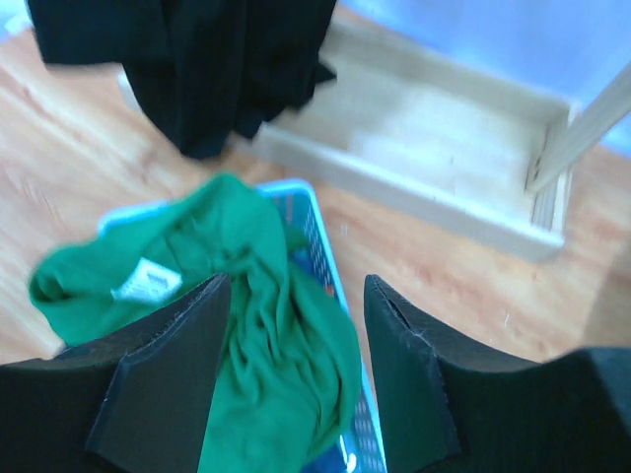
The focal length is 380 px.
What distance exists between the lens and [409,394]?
0.083 m

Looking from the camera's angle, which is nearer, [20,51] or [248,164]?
[248,164]

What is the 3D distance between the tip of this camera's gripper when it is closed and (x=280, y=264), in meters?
0.099

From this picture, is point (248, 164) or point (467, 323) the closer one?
point (467, 323)

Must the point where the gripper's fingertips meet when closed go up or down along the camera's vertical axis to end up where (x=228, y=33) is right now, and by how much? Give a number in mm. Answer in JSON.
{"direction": "up", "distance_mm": 183}

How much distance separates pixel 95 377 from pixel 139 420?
2.0cm

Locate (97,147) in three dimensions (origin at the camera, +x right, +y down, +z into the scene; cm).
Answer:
(-28.0, -11.2, 49.3)

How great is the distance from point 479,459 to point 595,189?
1.955ft

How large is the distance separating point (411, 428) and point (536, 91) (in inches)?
22.80

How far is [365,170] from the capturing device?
1.459 ft

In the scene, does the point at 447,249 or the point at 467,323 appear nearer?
the point at 467,323

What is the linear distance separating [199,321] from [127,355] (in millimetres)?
37

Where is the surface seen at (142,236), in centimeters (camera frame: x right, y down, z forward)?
(-11.3, 0.2, 25.3)

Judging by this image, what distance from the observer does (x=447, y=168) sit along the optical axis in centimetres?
50.9

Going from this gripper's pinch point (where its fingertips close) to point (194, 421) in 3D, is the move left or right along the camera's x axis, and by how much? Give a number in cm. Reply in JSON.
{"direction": "left", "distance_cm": 2.6}

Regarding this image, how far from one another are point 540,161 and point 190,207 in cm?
44.6

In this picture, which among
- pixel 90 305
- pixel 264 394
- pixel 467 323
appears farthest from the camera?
pixel 467 323

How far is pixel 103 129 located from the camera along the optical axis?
1.658ft

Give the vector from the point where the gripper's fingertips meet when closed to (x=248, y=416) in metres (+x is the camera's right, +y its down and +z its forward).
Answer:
(-0.029, 0.082, 0.063)

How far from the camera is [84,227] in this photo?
446mm

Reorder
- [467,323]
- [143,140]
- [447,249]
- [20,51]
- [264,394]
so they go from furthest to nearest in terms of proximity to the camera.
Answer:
[20,51] → [143,140] → [447,249] → [467,323] → [264,394]

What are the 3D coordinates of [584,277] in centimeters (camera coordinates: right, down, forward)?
(33.1, 5.3, 46.2)

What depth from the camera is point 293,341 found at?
9.40 inches

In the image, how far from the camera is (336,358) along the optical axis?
23.7cm

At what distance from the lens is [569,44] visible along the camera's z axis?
1.709 ft

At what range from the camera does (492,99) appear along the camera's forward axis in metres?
0.549

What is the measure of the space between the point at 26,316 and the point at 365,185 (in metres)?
0.399
